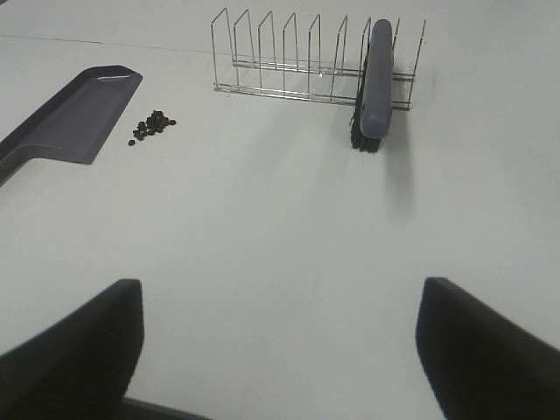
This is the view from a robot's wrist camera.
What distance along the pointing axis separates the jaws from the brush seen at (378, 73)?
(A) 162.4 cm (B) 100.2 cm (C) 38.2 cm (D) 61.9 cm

C

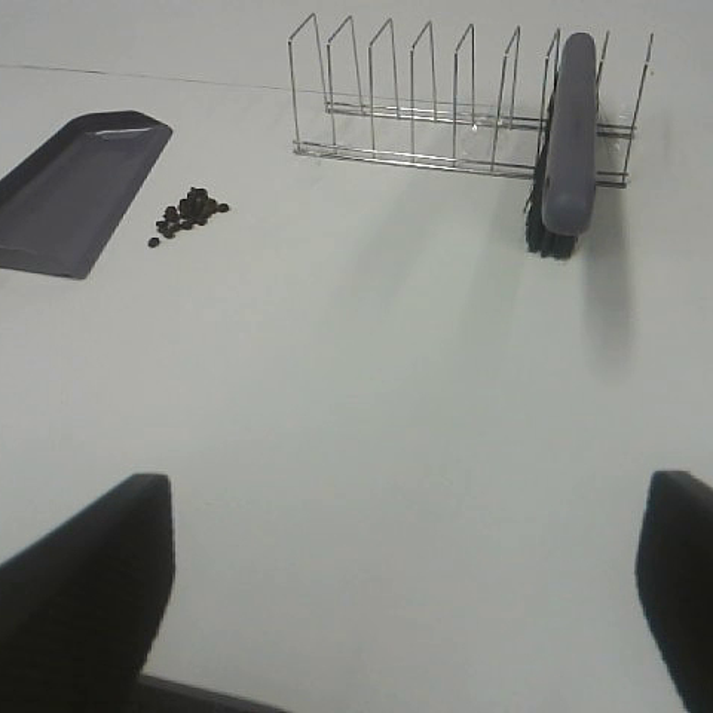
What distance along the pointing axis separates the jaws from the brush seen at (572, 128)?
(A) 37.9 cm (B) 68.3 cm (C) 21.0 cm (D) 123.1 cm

A

